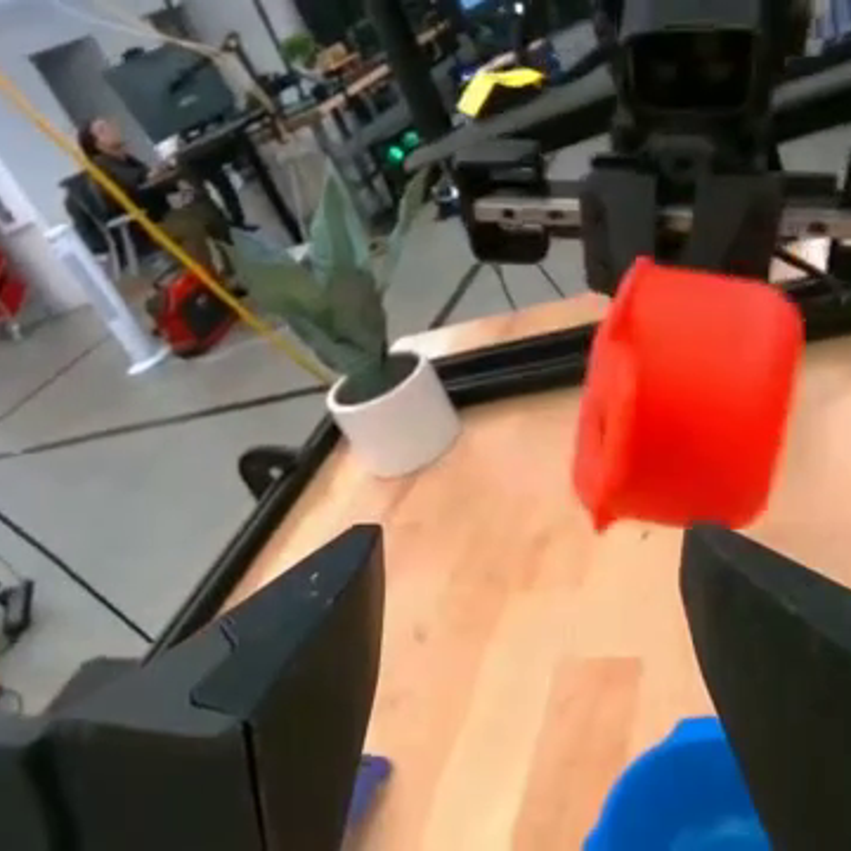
**Question:** Quick sanity check: is the red cup closer than 7cm to the end effector tips? Return a boolean.
**Answer:** false

